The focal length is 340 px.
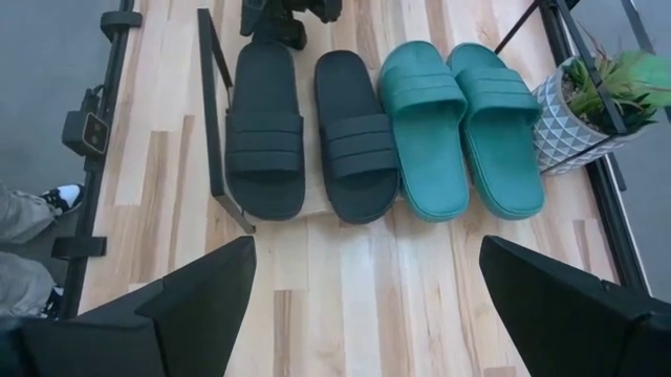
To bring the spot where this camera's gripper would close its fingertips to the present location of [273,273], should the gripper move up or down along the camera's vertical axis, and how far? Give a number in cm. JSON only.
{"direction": "down", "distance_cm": 8.9}

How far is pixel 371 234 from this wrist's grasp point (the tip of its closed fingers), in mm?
367

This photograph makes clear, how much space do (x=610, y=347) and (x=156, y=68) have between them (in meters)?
0.599

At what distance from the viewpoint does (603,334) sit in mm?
64

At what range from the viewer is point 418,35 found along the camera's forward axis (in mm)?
591

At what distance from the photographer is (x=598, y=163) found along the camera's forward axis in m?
0.531

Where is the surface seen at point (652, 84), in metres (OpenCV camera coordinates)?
(0.369, -0.125, 0.395)

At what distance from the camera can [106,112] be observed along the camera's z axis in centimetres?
48.2

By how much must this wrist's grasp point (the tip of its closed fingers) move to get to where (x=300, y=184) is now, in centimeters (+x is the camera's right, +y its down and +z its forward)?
(-5.5, -2.6, 30.3)

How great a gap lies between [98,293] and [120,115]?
246 millimetres

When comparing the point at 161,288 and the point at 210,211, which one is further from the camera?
the point at 210,211

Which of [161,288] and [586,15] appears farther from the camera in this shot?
[586,15]

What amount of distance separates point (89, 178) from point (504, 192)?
54.3 cm

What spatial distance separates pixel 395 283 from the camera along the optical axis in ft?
1.492

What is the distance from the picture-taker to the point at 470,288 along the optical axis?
1.520 feet

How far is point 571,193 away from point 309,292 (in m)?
0.430

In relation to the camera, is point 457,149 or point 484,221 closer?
point 457,149

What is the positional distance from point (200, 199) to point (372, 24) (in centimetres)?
40.8

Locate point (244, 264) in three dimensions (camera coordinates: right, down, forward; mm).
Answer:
(-26, 21, 96)

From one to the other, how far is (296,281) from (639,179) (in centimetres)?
185.8

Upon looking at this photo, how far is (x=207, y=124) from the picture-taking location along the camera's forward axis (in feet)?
0.984

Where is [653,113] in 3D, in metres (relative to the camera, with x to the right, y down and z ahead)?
(0.369, -0.090, 0.394)

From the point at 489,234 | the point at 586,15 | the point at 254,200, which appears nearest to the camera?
the point at 254,200

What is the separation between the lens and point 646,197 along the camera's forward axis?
1548 millimetres

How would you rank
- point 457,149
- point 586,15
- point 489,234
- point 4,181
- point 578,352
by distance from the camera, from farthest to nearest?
1. point 586,15
2. point 4,181
3. point 489,234
4. point 457,149
5. point 578,352

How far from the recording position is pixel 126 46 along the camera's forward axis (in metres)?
0.523

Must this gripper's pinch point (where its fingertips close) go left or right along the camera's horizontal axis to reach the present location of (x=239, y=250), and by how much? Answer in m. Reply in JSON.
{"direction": "left", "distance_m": 0.037}
